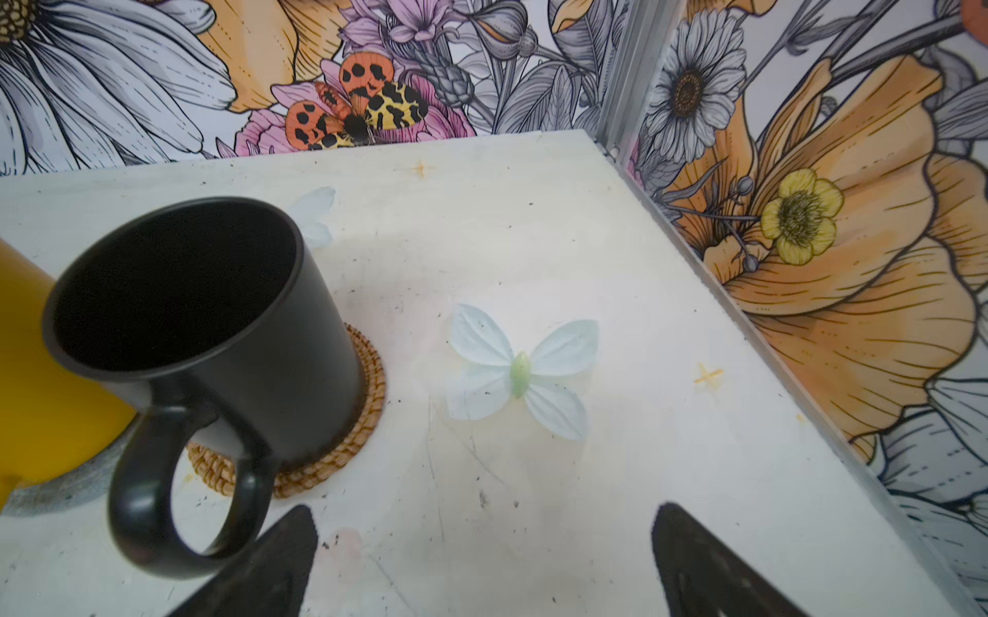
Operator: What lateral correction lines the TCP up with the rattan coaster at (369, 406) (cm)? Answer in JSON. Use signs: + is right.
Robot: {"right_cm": -6.4}
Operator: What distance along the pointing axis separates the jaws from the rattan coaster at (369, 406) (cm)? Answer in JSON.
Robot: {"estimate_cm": 9.8}
